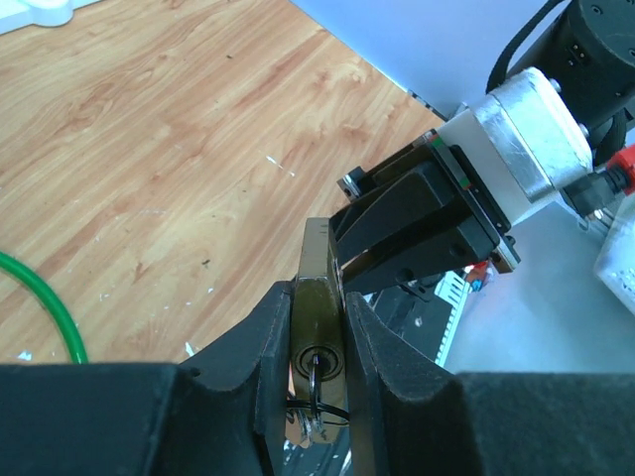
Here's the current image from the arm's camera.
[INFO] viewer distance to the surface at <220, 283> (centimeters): 44.8
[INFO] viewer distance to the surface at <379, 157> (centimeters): 62.4
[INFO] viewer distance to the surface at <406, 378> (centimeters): 7.2
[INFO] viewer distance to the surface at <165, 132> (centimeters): 50.0
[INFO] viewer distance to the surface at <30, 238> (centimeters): 39.4
